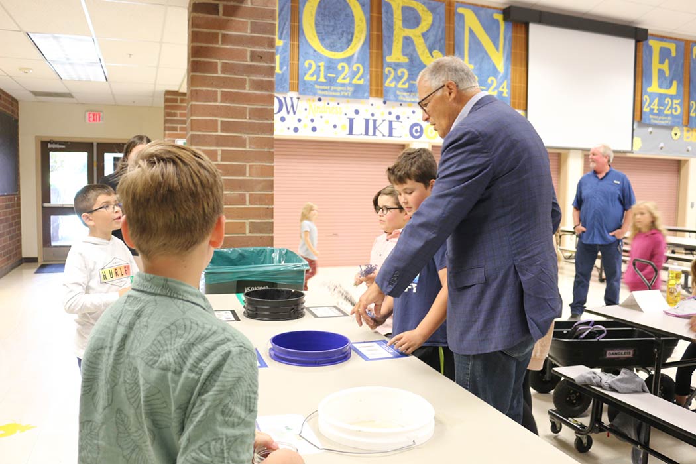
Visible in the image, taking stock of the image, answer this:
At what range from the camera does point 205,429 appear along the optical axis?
0.76 meters

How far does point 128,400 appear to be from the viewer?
0.81 meters

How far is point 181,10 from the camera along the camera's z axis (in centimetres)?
464

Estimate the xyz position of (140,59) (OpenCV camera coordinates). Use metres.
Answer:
(-2.50, -2.07, 6.38)

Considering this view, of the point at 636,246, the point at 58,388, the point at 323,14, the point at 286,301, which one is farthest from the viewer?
the point at 323,14

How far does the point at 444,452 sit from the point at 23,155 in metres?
10.3

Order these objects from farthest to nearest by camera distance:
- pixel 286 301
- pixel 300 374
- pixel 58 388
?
pixel 58 388 > pixel 286 301 > pixel 300 374

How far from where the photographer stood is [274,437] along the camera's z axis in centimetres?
116

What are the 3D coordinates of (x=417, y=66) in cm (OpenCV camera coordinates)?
(113, -271, 869)

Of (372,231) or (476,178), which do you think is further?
(372,231)

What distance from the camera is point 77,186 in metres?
9.83

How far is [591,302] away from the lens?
22.0 ft

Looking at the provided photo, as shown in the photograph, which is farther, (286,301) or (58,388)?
(58,388)

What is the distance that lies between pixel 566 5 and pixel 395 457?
32.0 feet

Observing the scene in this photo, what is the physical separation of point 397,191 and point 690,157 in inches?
430

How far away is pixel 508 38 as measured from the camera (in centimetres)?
907

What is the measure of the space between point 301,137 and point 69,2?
14.3 feet

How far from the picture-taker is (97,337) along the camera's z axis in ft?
2.78

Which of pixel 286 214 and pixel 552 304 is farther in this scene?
pixel 286 214

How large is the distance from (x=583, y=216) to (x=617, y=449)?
3445mm

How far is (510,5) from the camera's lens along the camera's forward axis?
899cm

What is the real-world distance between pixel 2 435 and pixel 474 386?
8.91ft

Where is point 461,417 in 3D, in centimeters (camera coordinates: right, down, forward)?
(28, 45, 129)
